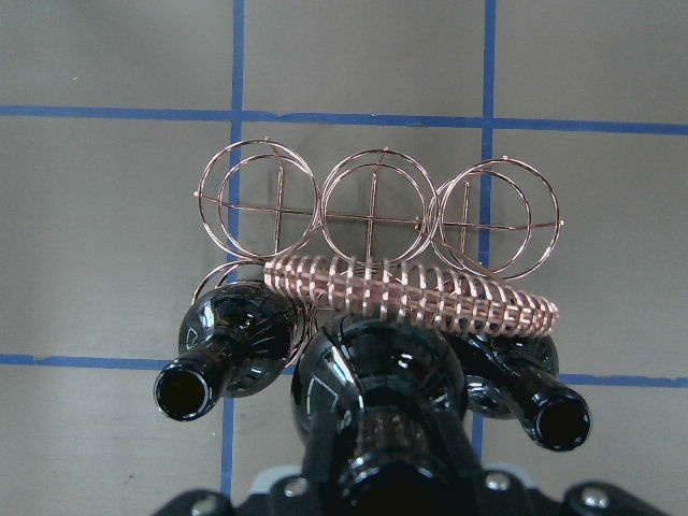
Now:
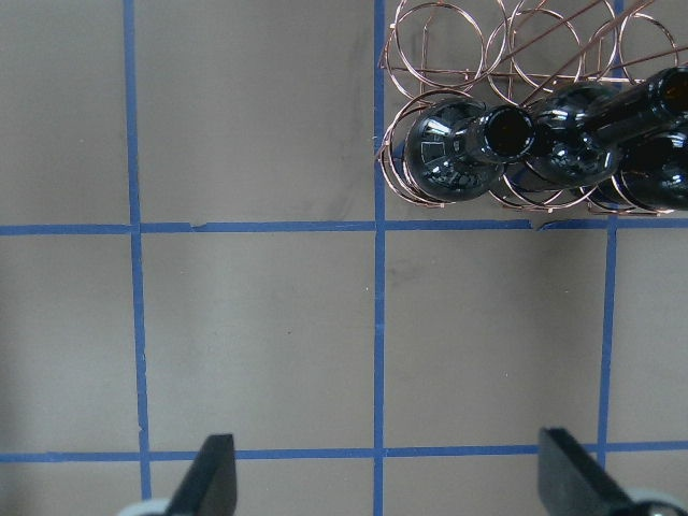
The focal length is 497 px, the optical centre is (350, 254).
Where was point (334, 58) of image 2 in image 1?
[187, 194]
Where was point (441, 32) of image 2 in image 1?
[298, 171]
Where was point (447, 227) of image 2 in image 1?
hidden
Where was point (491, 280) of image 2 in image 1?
hidden
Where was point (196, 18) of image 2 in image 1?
[48, 150]
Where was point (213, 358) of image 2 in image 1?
[50, 499]
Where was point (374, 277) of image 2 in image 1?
[222, 422]
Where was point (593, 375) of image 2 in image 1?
out of view
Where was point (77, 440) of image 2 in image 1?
out of view
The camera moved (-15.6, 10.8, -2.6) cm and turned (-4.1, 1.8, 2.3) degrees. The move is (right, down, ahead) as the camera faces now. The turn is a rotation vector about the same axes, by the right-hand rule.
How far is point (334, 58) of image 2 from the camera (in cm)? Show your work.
Same point in image 1: (187, 194)
Lens distortion: small
Without the rotation = (187, 194) rotated by (4.1, -1.8, -2.3) degrees = (165, 164)
Disparity in x = 165 - 334 = -169 px
Pixels from centre = 165 - 350 = -185 px
Depth = (focal length × move right - pixels from centre × move ahead) / disparity = (497 × (-15.6) - (-185) × (-2.6)) / (-169) = (-7753.2 - 481) / (-169) = -8234.2 / (-169) = 48.7 cm
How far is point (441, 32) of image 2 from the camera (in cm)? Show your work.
Same point in image 1: (298, 171)
Lens distortion: small
Without the rotation = (298, 171) rotated by (4.1, -1.8, -2.3) degrees = (277, 136)
Disparity in x = 277 - 441 = -164 px
Pixels from centre = 277 - 350 = -73 px
Depth = (focal length × move right - pixels from centre × move ahead) / disparity = (497 × (-15.6) - (-73) × (-2.6)) / (-164) = (-7753.2 - 189.8) / (-164) = -7943 / (-164) = 48.4 cm
